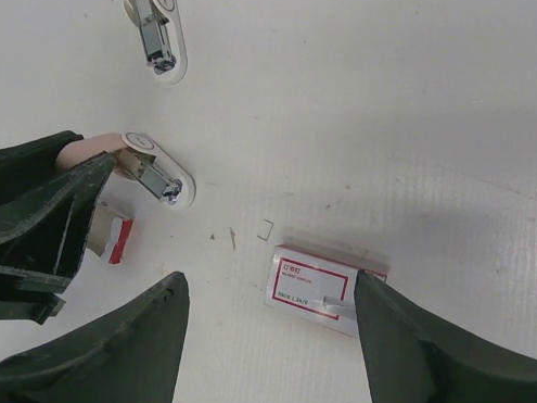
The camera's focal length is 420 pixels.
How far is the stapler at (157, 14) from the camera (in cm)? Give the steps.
Physical span ~ 3.2 cm
Edges: (136, 25), (177, 5)
Span in the image = sqrt((177 - 136)**2 + (25 - 5)**2) = 46 px
Depth = focal length * physical span / span in the image = 420 * 3.2 / 46 = 29.2 cm
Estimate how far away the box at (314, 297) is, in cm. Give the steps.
Physical span ~ 3.9 cm
Edges: (308, 319), (327, 258)
Span in the image = sqrt((327 - 308)**2 + (319 - 258)**2) = 64 px
Depth = focal length * physical span / span in the image = 420 * 3.9 / 64 = 25.6 cm
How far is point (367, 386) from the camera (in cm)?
25.1
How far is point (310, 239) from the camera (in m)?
0.262
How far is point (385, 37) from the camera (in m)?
0.236
